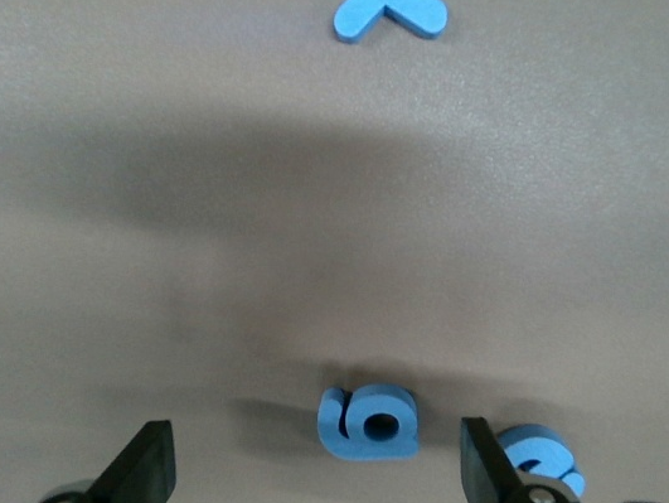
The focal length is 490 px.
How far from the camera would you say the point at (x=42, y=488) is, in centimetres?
18 centimetres
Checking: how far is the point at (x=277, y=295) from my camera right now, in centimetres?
16 centimetres
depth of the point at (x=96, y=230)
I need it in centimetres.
16 centimetres
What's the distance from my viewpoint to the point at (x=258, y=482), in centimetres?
17 centimetres
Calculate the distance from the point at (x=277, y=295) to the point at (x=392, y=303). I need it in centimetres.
4 centimetres
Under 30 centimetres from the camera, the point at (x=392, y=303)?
yes
